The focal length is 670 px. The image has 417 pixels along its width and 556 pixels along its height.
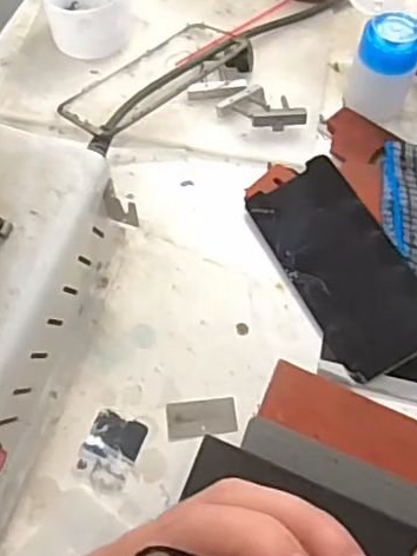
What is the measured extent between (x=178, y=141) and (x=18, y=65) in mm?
143

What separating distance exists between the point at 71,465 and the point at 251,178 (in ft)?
0.705

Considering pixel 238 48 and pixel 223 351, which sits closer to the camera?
pixel 223 351

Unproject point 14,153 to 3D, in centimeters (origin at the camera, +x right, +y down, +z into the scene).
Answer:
(-10.9, -6.9, 36.8)

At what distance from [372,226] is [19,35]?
315 millimetres

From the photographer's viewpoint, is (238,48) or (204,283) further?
(238,48)

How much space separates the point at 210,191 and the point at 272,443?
0.557 ft

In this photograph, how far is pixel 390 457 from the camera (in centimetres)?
38.4

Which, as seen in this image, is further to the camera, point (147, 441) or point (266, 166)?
point (266, 166)

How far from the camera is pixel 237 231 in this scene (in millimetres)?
445

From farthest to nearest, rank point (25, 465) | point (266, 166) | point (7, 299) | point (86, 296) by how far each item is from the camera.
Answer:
point (266, 166) → point (86, 296) → point (25, 465) → point (7, 299)

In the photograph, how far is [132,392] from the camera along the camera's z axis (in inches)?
15.68

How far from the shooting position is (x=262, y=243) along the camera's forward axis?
17.26 inches

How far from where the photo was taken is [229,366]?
0.407 meters

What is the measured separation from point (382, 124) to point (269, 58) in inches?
3.87

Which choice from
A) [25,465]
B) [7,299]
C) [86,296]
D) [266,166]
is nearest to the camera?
[7,299]

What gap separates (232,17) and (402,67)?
156mm

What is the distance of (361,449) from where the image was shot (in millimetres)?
385

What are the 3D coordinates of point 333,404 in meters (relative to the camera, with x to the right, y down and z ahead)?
(0.070, 0.069, 0.398)

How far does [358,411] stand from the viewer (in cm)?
39.6

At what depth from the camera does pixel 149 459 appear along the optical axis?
15.09 inches

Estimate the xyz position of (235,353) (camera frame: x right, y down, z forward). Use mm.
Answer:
(15, 44, 411)

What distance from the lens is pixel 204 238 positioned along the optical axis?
1.459 feet
